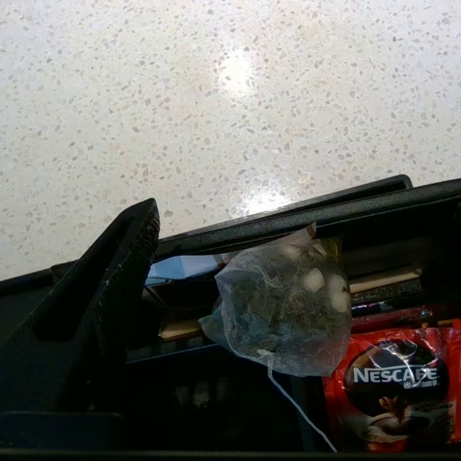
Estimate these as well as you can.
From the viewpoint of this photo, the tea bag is 5.2in away.
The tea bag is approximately 1.9in in width.
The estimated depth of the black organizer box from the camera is 5.7in.
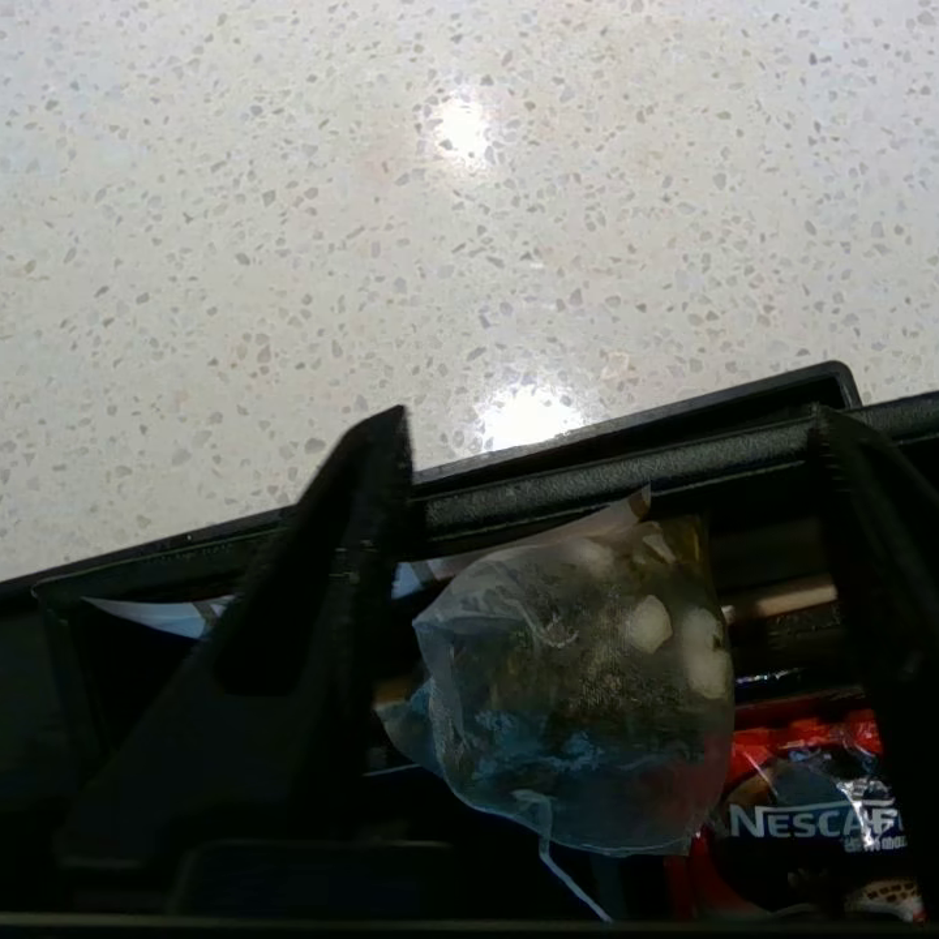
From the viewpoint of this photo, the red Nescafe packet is 6.1in away.
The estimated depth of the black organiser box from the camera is 5.0in.
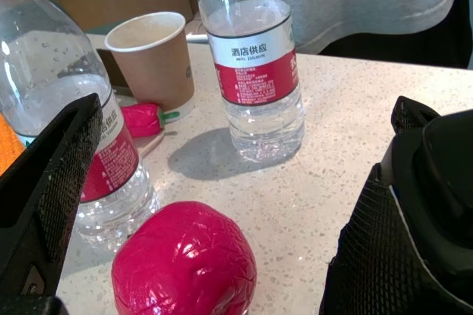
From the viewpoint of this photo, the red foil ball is 7.6in away.
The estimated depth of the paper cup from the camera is 14.1in.
